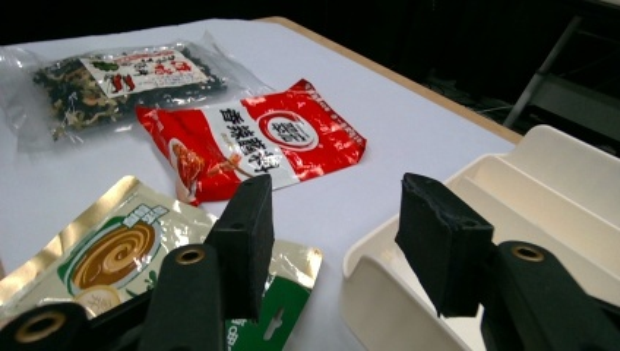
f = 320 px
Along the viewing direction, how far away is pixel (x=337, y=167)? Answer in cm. 34
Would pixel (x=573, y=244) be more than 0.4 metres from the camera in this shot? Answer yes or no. No.
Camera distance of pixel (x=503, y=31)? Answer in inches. 68
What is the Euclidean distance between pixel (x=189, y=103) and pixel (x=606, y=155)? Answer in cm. 40
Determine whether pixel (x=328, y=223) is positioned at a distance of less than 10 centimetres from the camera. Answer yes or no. No.
